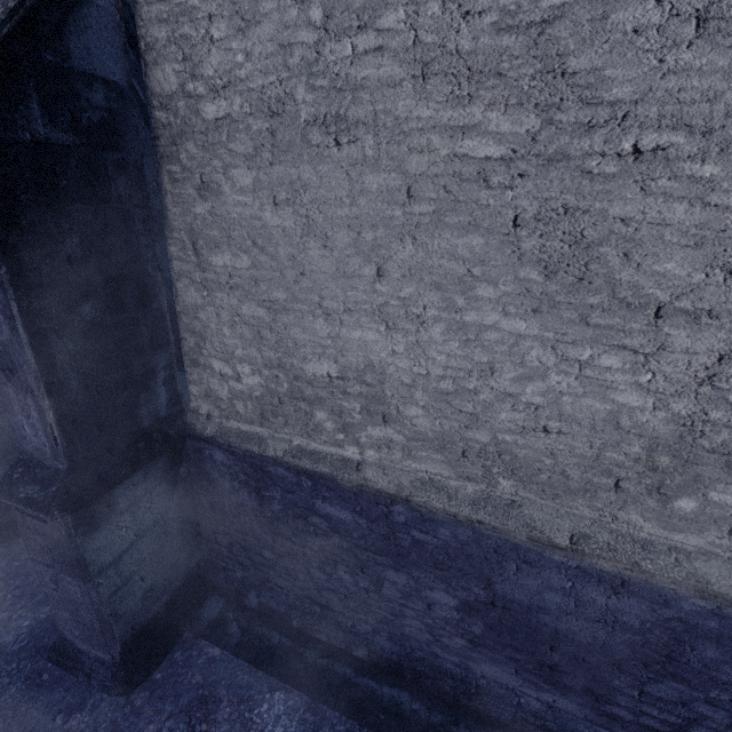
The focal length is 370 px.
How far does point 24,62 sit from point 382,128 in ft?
6.63

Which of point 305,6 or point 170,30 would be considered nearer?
point 305,6

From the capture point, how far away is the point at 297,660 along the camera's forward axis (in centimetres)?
384

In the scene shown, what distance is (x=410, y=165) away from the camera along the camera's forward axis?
2.19 metres

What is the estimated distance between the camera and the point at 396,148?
2.18 metres

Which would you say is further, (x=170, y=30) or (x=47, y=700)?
(x=47, y=700)

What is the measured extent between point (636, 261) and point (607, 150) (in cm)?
58

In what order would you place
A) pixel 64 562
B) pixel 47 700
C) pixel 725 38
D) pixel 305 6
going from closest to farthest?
pixel 725 38 → pixel 305 6 → pixel 64 562 → pixel 47 700

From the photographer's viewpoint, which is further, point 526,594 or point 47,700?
point 47,700

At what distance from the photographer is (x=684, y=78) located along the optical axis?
1.64 meters

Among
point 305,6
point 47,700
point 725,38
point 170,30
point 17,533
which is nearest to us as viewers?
point 725,38

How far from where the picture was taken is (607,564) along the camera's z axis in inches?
96.0

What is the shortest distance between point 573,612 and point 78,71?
16.2 feet

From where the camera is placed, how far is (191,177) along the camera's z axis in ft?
9.15

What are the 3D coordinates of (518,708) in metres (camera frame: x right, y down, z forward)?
(1.36, 3.05, 3.26)

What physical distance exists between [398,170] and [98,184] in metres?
2.06

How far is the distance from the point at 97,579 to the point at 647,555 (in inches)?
164

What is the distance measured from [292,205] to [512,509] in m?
2.70

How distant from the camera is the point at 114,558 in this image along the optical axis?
3.16 m

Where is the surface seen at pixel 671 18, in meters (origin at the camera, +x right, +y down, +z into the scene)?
(1.33, -1.51, 1.60)

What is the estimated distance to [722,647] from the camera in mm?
2342

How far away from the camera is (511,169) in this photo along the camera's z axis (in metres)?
2.01

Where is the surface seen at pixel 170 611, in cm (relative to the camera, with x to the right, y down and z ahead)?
(-212, 267, 398)
